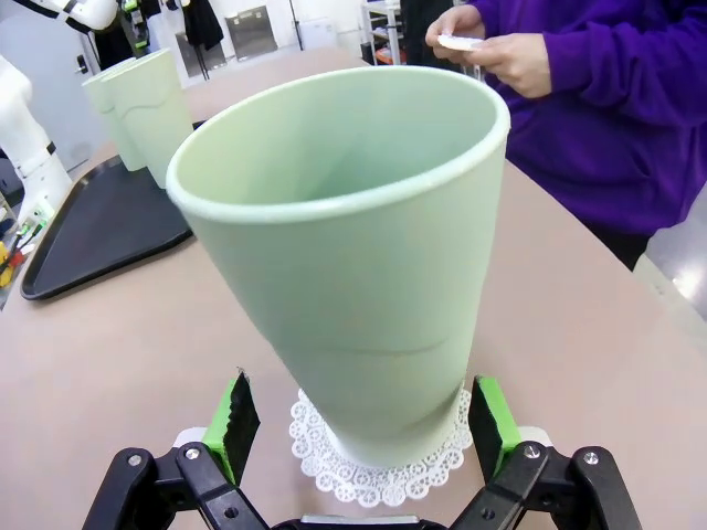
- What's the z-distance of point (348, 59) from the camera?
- about 75.9 cm
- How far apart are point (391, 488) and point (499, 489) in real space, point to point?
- about 11.1 cm
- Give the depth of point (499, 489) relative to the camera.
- about 7.6 cm
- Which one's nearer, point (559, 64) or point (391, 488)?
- point (391, 488)
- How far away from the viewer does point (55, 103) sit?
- about 295.3 cm
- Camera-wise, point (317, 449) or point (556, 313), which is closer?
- point (317, 449)
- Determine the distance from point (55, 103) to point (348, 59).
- about 397.8 cm
